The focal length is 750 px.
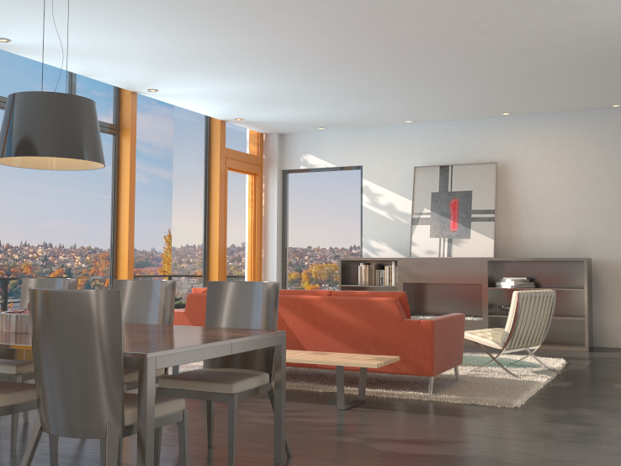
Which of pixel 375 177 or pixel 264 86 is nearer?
pixel 264 86

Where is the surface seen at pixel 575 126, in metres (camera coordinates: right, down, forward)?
(3.59, -1.43, 10.00)

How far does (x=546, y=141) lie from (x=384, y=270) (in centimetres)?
284

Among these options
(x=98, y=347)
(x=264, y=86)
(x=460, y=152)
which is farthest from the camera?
(x=460, y=152)

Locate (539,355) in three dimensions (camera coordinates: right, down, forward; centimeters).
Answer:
(273, 145, 886)

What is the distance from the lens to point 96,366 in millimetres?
2917

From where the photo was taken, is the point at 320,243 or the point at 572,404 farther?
the point at 320,243

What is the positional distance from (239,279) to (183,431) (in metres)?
8.15

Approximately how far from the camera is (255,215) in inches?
464

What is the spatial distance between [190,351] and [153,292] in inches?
58.7

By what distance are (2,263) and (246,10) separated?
364 centimetres

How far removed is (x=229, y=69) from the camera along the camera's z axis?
800cm

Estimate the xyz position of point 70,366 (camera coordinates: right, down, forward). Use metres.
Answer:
(-0.93, 0.52, 2.92)

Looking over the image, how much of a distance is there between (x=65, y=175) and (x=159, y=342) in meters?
5.47

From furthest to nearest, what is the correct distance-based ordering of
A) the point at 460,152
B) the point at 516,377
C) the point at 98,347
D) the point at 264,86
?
the point at 460,152, the point at 264,86, the point at 516,377, the point at 98,347

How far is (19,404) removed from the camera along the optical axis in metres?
3.47

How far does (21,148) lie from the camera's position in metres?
3.79

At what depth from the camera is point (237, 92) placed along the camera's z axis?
9.06 m

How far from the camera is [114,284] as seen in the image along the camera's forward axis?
466 cm

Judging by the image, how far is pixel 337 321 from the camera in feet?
20.3

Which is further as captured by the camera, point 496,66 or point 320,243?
point 320,243

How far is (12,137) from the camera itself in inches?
151

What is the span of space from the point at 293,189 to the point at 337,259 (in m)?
1.37
